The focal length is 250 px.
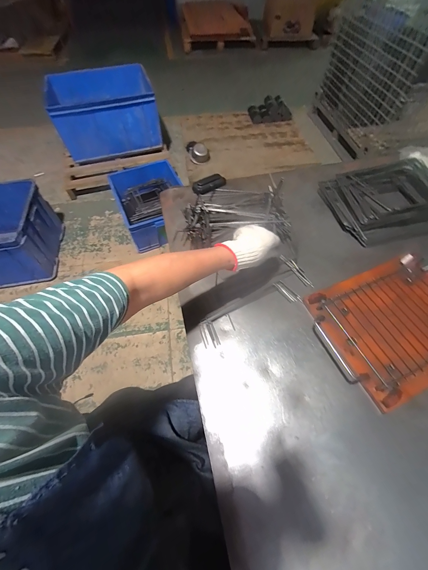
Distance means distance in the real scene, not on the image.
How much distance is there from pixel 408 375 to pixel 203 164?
69.24 inches

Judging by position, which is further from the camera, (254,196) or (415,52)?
(415,52)

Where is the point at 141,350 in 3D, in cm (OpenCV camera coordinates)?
(-35.8, 32.5, 121.7)

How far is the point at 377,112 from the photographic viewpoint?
1661 mm

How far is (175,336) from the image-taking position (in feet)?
4.11

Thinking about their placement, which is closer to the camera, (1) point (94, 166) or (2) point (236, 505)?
(2) point (236, 505)

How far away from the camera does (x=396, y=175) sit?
2.467ft

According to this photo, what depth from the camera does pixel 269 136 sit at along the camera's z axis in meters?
2.04

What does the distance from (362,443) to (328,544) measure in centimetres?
14.7

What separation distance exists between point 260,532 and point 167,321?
3.288 ft

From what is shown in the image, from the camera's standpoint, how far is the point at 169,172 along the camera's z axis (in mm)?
1722

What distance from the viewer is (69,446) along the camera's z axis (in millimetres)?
227

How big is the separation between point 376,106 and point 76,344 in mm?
2235

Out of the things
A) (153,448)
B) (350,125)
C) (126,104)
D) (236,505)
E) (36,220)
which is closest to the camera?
(236,505)

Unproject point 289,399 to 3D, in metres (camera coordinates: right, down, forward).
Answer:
(0.140, 0.210, 0.454)

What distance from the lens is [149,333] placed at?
1.27 meters

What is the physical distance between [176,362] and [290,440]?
826mm

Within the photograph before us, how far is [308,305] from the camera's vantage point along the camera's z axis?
20.96 inches

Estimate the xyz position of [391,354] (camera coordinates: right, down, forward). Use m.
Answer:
(0.343, 0.134, 0.475)

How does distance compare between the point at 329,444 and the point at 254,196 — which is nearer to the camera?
the point at 329,444

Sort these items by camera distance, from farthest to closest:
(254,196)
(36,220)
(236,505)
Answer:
1. (36,220)
2. (254,196)
3. (236,505)

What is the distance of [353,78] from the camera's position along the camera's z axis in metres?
1.88

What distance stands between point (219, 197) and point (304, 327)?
45.8cm
